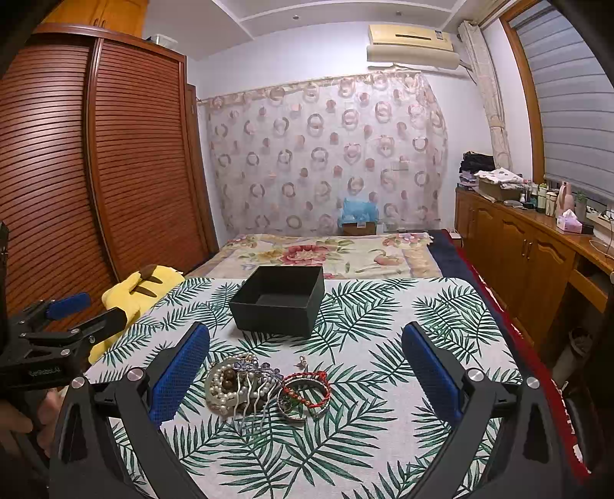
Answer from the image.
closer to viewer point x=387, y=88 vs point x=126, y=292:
point x=126, y=292
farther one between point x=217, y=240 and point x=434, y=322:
point x=217, y=240
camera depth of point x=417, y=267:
106.1 cm
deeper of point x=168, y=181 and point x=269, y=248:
point x=269, y=248
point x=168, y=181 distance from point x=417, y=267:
139.1 cm
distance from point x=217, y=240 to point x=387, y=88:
233.6 cm
